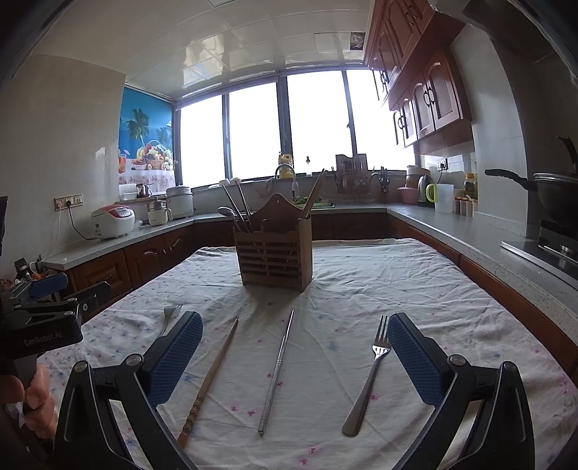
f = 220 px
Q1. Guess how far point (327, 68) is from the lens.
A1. 1738 mm

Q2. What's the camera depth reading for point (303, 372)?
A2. 219 mm

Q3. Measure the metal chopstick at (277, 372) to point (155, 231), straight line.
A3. 1327 mm

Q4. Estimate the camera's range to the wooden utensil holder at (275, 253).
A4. 423 mm

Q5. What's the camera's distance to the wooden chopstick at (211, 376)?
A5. 209 mm

